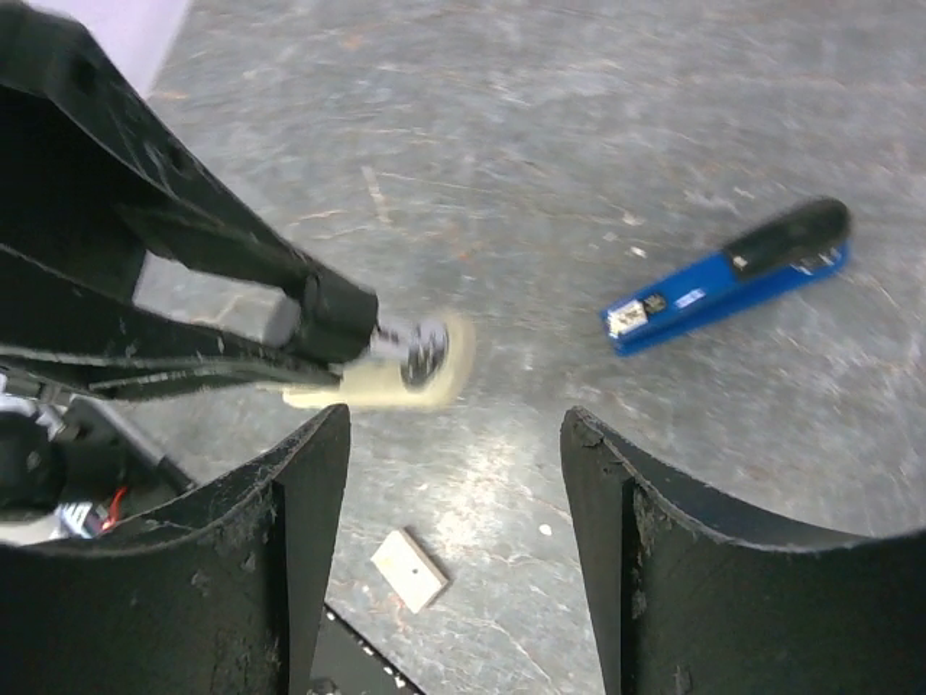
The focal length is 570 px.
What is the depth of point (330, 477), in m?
0.13
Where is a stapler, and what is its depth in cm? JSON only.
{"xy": [799, 246], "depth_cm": 30.3}
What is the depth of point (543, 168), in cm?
43.6
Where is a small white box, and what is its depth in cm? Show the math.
Pixel: (400, 561)
Opposite edges: (383, 542), (431, 598)
Apparent span = √((431 - 383)² + (598 - 542)²) = 74 px
Physical span ≈ 5.4 cm
Distance = focal length × physical span / apparent span = 570 × 5.4 / 74 = 41.6 cm
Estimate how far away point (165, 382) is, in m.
0.19
